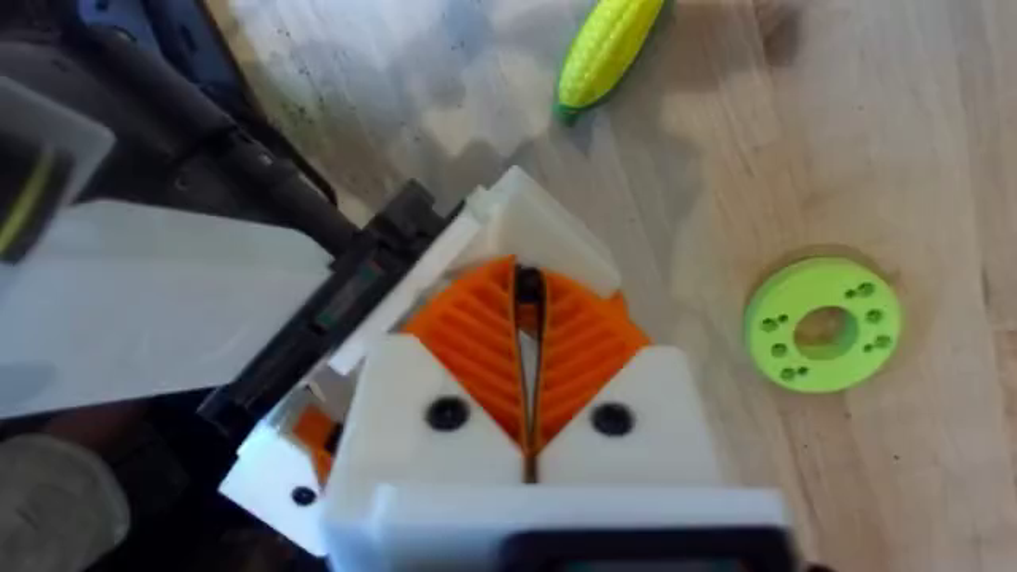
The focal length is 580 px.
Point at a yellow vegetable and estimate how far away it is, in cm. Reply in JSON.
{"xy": [609, 45], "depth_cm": 29.8}
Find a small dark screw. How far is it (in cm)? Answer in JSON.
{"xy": [528, 286], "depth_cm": 18.5}
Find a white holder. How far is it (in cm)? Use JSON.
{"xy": [533, 215], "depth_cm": 18.3}
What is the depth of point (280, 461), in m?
0.225
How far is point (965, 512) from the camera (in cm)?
41.5
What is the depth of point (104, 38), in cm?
18.1
